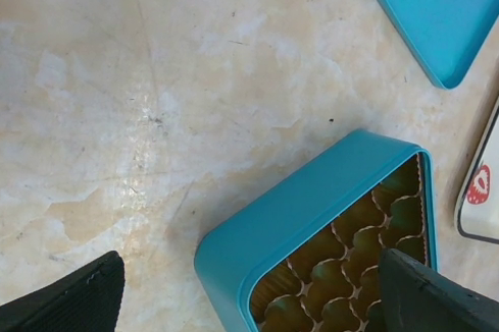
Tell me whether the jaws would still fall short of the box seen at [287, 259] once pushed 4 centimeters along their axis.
yes
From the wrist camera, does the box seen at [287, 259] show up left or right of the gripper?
right
